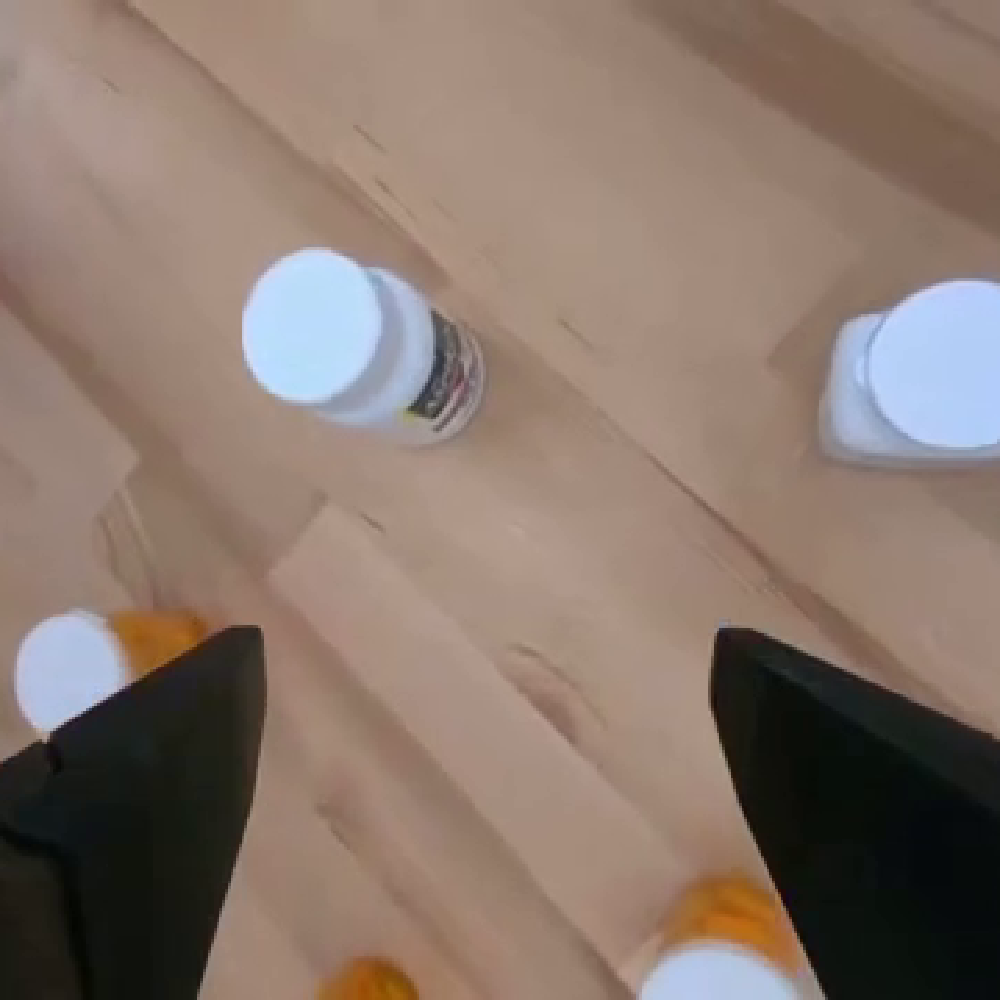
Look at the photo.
**Set the gripper width for the white medicine bottle @ 359,356: how wide is it? Reply in plain English.**
I'd estimate 0.045 meters.

**distance camera the white medicine bottle @ 359,356
Reply in plain English.**
Close to 0.245 meters.

